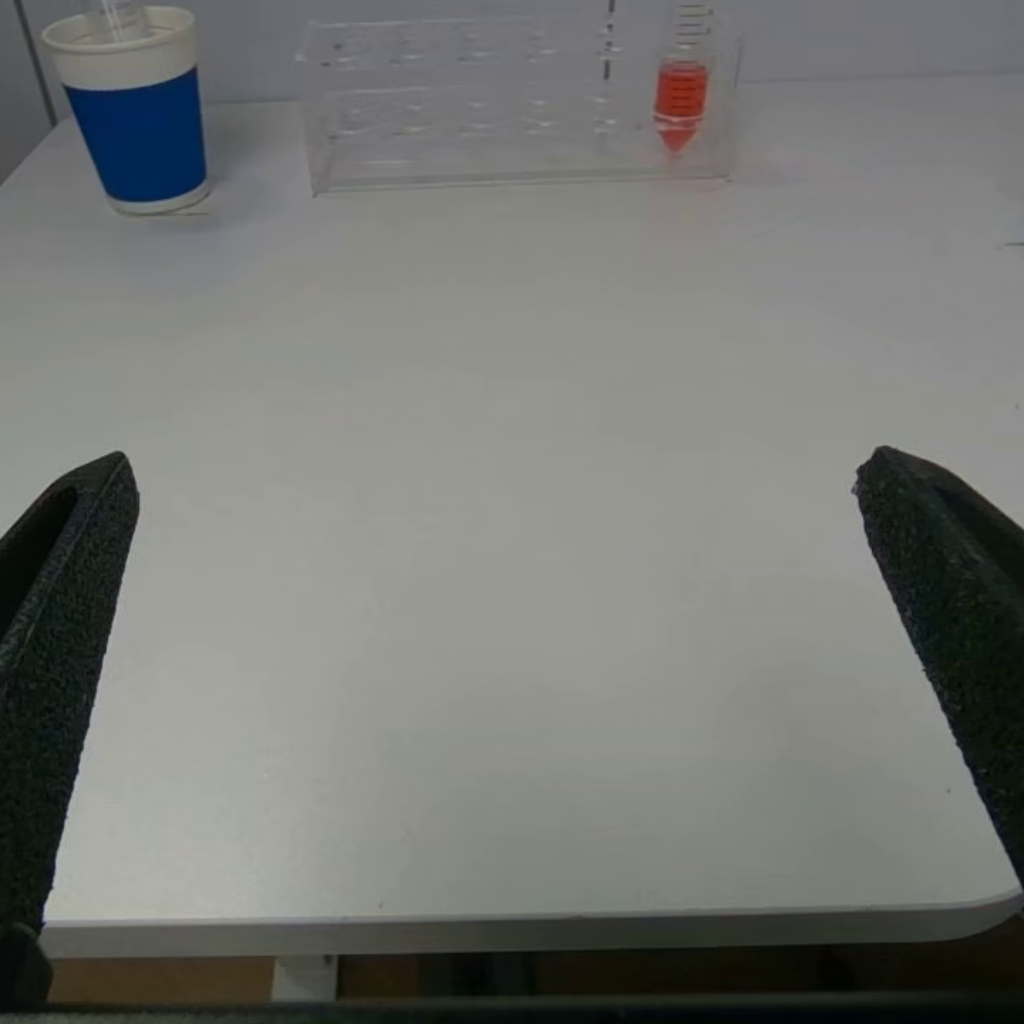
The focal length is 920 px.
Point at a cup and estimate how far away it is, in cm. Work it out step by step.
Location: (125, 76)
Edges: (77, 119), (199, 104)
Apparent span = √((199 - 77)² + (119 - 104)²) = 123 px
True span ≈ 6.4 cm
Depth = focal length × true span / apparent span = 920 × 6.4 / 123 = 47.9 cm
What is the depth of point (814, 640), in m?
0.272
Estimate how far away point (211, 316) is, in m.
0.435
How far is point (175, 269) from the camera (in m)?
0.473
